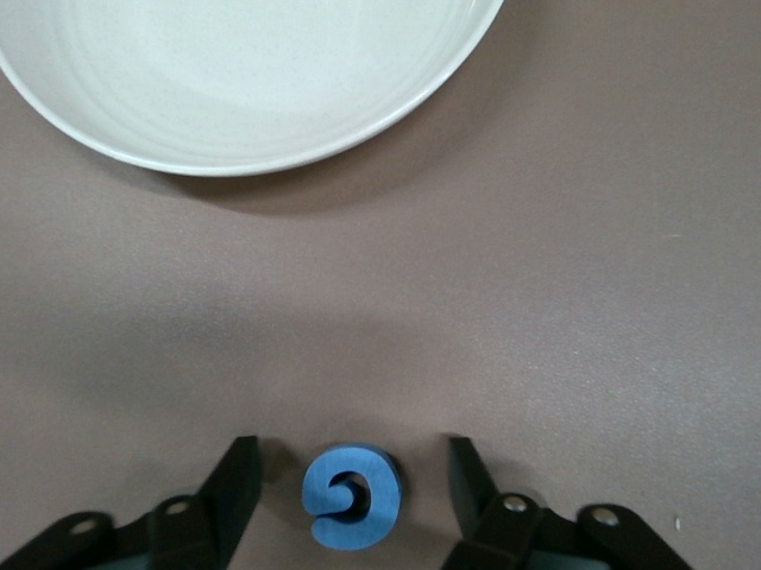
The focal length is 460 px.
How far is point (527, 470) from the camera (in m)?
0.151
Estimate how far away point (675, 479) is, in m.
0.147
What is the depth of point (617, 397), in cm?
15.2
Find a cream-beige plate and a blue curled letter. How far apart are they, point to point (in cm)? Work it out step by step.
Cream-beige plate: at (239, 83), depth ≈ 18.0 cm
Blue curled letter: at (351, 494), depth ≈ 14.8 cm
Offset across the image ≈ 15.4 cm
Depth offset = 18.0 - 14.8 = 3.2 cm
Straight-line distance = √(offset across the image² + depth offset²) = √(15.4² + 3.2²) = 15.7 cm
